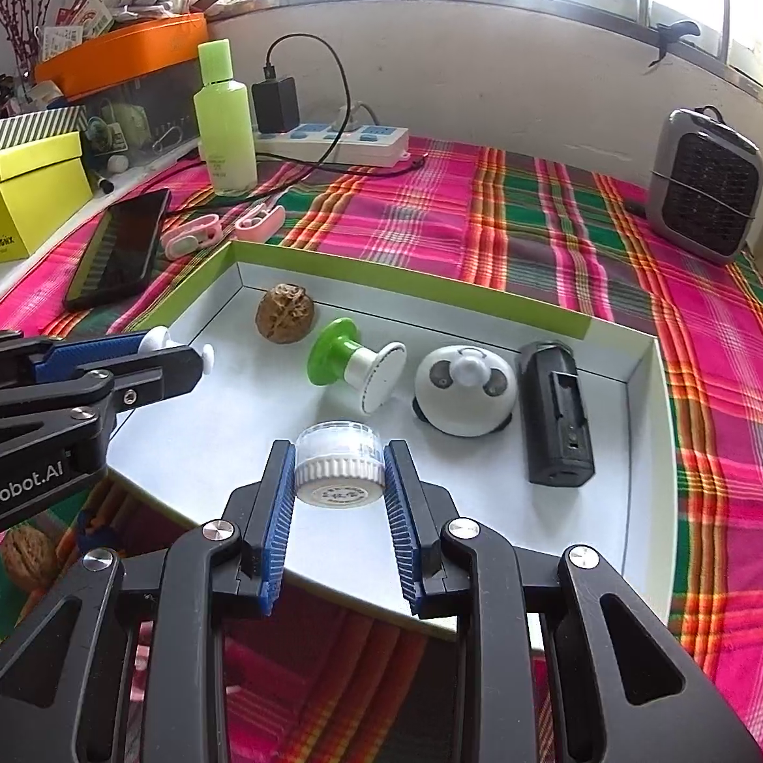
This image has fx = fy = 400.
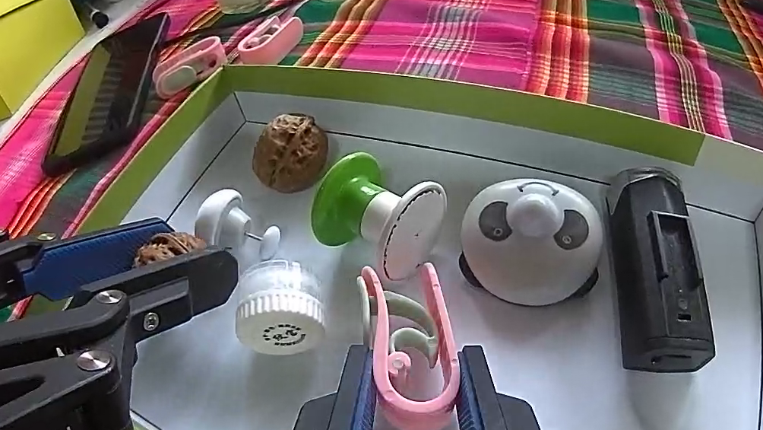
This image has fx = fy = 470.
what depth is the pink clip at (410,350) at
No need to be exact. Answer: around 121mm
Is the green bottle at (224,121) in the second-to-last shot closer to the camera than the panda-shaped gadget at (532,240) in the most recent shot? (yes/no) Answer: no
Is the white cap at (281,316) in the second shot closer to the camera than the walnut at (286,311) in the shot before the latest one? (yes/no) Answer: yes
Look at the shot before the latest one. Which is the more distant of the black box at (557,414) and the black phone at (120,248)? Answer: the black phone
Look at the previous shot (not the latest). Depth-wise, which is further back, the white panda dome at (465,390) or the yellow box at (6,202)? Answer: the yellow box
